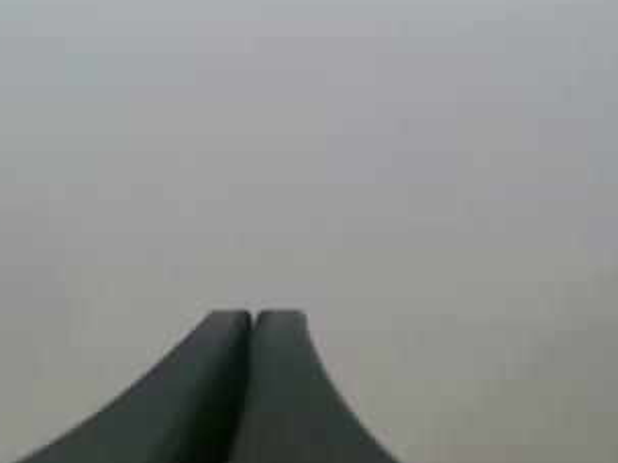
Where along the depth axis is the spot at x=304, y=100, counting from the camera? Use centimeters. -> 50.2
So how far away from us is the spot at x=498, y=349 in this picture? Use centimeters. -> 53.3
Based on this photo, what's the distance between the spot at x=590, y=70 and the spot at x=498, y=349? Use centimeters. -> 19.5
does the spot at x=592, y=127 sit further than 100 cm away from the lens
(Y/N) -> N.
